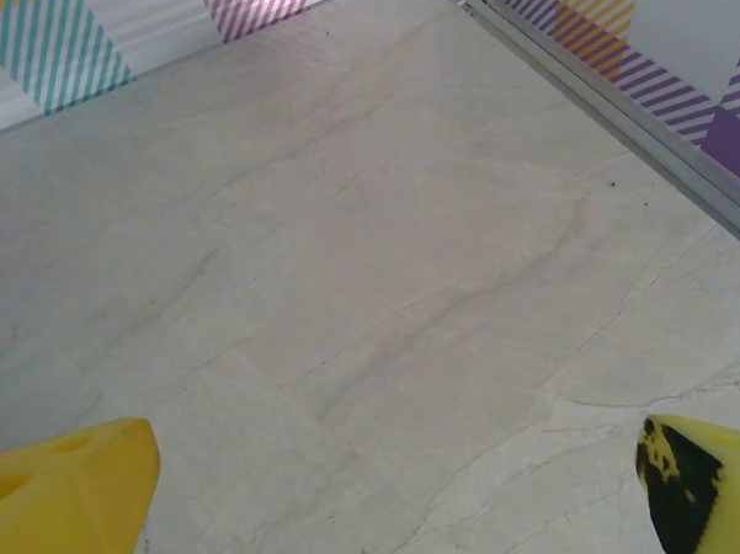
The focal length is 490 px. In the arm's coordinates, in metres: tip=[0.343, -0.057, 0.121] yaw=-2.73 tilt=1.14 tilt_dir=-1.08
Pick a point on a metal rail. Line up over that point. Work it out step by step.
Metal rail: at (640, 123)
Spot straight below the gripper: (449, 537)
Error right in the image ~ 0.144 m
Error up in the image ~ 0.237 m
Image right, in the arm's axes = (cos(yaw), sin(yaw)) = (cos(-2.73), sin(-2.73)) = (-0.916, -0.400)
Image up, in the arm's axes = (-sin(yaw), cos(yaw)) = (0.400, -0.916)
Move = error right * image right + error up * image up = 0.144 * (-0.916, -0.400) + 0.237 * (0.400, -0.916) = (-0.037, -0.275) m
Target = tip + move = (0.343, -0.057) + (-0.037, -0.275) = (0.306, -0.332) m
Distance to move = sqrt((-0.037)**2 + (-0.275)**2) = 0.277 m
Lined up to begin with (within 0.02 m)? 0.277 >= 0.02, so no
